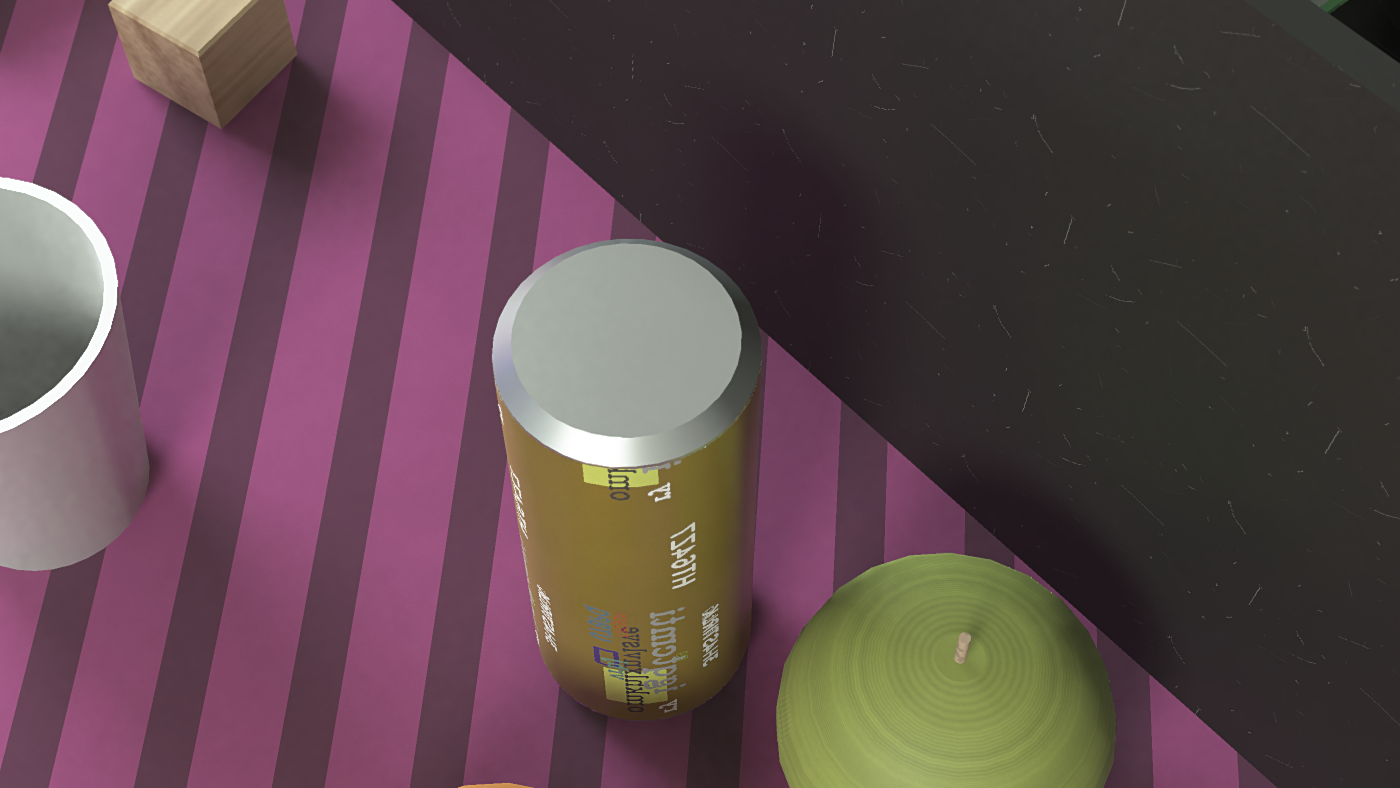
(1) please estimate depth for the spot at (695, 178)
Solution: 21.7 inches.
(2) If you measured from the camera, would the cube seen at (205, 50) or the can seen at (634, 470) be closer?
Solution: The can.
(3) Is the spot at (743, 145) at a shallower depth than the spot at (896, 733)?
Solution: No.
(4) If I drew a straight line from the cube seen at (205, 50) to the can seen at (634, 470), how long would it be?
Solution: 9.5 inches.
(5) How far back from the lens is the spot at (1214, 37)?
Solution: 14.2 inches.
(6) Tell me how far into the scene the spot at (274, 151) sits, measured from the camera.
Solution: 24.0 inches.
